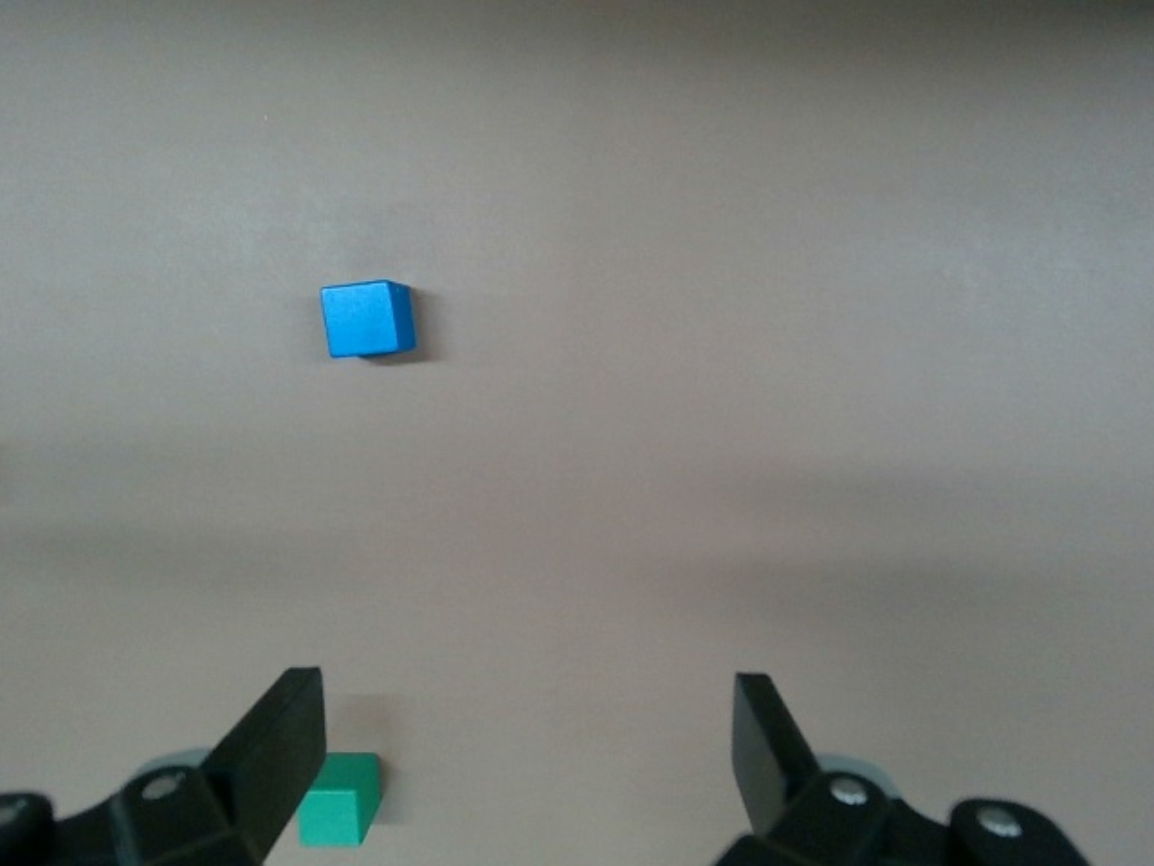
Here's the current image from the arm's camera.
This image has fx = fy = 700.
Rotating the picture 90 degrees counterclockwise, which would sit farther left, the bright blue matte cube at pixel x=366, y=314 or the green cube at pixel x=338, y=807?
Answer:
The bright blue matte cube.
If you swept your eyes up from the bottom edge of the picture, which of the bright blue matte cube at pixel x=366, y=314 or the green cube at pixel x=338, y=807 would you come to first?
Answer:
The green cube.
